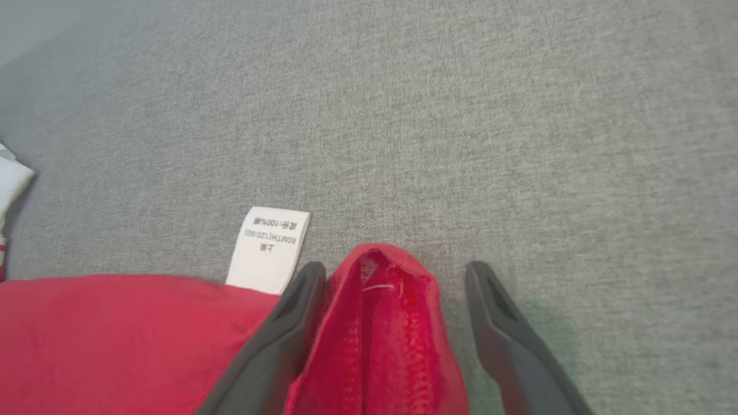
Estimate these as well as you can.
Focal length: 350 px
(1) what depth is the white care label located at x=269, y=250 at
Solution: About 4.8 inches from the camera.
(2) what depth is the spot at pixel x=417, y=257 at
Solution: About 4.1 inches from the camera.
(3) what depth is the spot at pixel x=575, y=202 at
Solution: About 3.7 inches from the camera.
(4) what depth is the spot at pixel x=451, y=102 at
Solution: About 4.8 inches from the camera.
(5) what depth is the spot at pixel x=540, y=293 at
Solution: About 3.5 inches from the camera.
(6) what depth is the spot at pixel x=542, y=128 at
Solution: About 4.2 inches from the camera.
